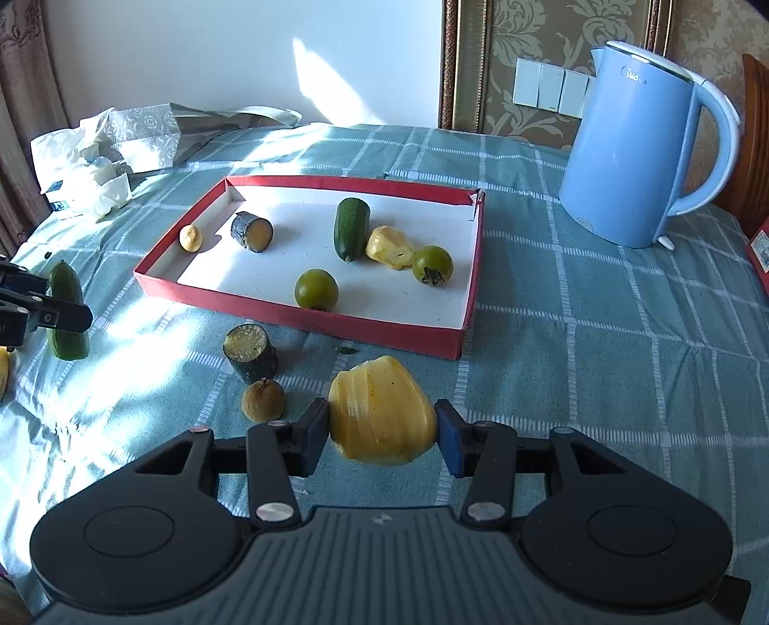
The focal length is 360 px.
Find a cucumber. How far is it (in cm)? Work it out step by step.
Pixel: (351, 226)
Edge pixels: (334, 228), (369, 231)
Apparent span = √((369 − 334)² + (231 − 228)²) = 35 px
Real span ≈ 3.3 cm
Distance from the camera = focal length × real span / apparent span = 360 × 3.3 / 35 = 33.9 cm
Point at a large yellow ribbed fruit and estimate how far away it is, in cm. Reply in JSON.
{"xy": [383, 419], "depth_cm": 12.8}
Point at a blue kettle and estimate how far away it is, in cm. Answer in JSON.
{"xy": [631, 153], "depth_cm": 28.6}
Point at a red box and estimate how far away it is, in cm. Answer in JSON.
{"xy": [383, 306], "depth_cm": 29.5}
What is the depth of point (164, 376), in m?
0.259
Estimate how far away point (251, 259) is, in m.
0.340
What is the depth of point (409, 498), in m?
0.203
